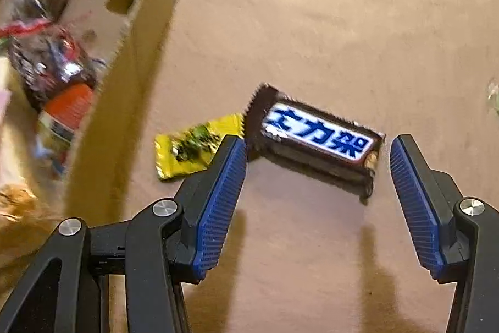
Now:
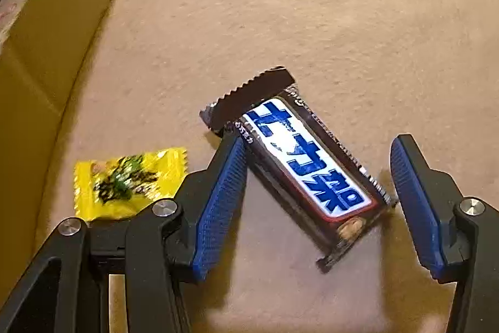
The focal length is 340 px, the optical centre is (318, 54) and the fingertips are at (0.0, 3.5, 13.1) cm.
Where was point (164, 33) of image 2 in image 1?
[217, 42]
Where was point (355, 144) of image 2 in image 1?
[363, 118]
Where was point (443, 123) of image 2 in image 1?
[426, 106]
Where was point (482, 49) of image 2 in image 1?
[456, 57]
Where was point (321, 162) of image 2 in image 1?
[331, 130]
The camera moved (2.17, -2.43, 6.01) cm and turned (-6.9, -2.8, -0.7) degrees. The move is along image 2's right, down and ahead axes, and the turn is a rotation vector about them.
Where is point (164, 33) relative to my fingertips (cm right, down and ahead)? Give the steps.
Same point in image 1: (217, 42)
Lens distortion: too large to triangulate
Depth by eye ≈ 15.6 cm
Right of the camera ≈ -7.6 cm
Down from the camera ≈ -1.0 cm
Offset = (right, down, depth) - fingertips = (-7.6, -1.0, 15.6) - (0.0, 3.5, 13.1) = (-7.6, -4.5, 2.5) cm
If I closed now, would that point be between the fingertips? no
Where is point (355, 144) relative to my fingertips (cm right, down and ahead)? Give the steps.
Same point in image 1: (363, 118)
Lens distortion: small
With the camera's turn undone = (363, 118) rotated by (6.9, 2.8, 0.7) degrees = (379, 77)
Parallax in y = 77 - 144 = -67 px
Pixels from centre = 77 - 54 = 23 px
Depth = (focal length · move down - pixels from centre · move ahead) / parallax = (340 · (-2.43) - 23 · 6.01) / (-67) = (-826.2 - 138.23) / (-67) = -964.43 / (-67) = 14.4 cm
Right of the camera = (x - centre x) · depth / focal length = (355 - 318) · 14.4 / 340 = 1.6 cm
Down from the camera = (y - centre y) · depth / focal length = (144 - 54) · 14.4 / 340 = 3.8 cm
Offset = (right, down, depth) - fingertips = (1.6, 3.8, 14.4) - (0.0, 3.5, 13.1) = (1.6, 0.3, 1.3) cm
If I closed now, would that point be between the fingertips? maybe
